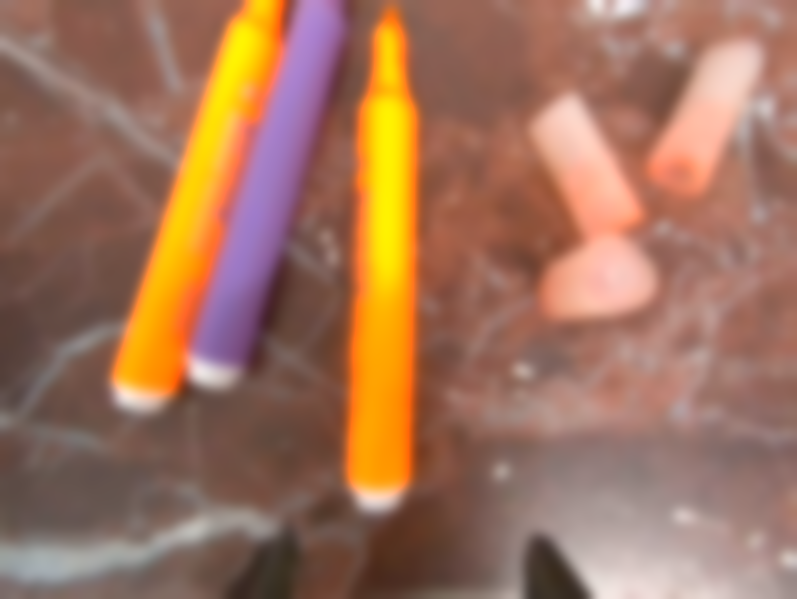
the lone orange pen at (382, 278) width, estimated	0.6 inches
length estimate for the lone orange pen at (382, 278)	5.1 inches
